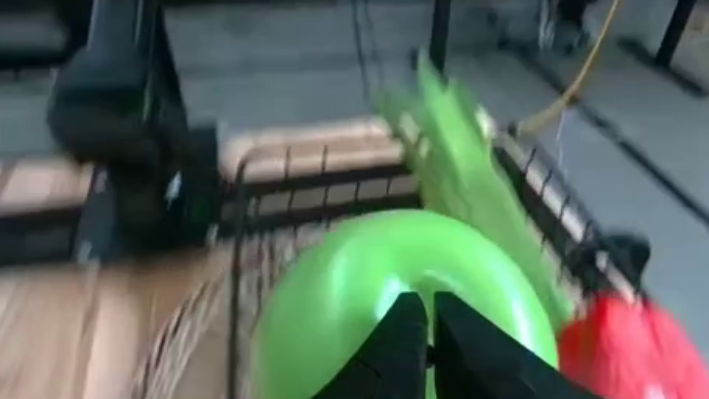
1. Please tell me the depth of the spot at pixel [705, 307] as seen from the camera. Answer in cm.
It's 150 cm away.
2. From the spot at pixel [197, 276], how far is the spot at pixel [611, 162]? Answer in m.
Straight line: 2.08 m.
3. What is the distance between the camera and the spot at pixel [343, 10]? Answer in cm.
339 cm from the camera.
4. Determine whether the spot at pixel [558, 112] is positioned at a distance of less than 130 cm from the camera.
no
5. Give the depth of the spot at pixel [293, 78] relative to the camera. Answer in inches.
104 in from the camera.
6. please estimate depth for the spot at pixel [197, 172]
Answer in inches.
About 20 in.
